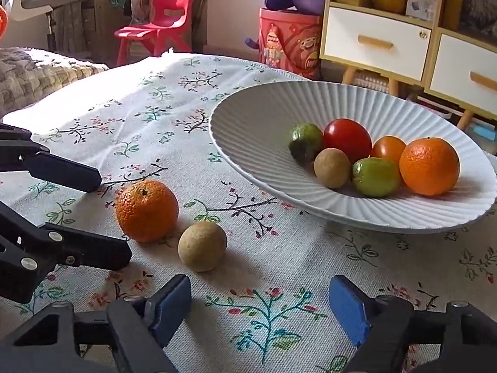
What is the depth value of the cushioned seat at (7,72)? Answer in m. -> 0.334 m
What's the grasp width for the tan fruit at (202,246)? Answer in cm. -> 2.4 cm
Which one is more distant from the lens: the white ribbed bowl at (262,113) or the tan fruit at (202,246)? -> the white ribbed bowl
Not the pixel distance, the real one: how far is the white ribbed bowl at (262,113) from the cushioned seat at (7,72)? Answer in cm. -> 37.2 cm
